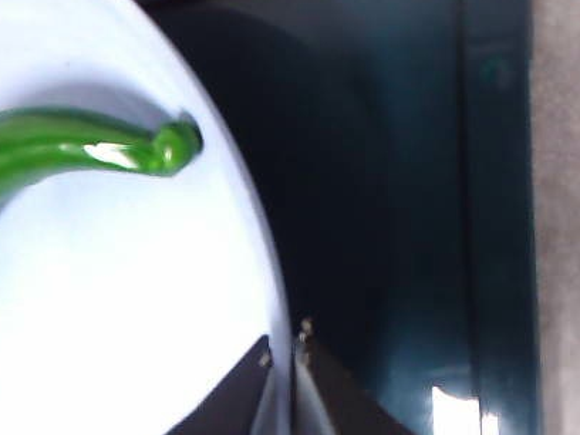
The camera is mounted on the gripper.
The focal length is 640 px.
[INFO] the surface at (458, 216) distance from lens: 13.9 centimeters
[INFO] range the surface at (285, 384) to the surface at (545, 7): 9.1 centimeters
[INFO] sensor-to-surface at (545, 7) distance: 13.2 centimeters
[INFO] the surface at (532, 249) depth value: 13.1 centimeters
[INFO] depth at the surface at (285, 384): 11.9 centimeters
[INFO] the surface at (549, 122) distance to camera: 13.3 centimeters
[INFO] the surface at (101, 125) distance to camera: 14.9 centimeters
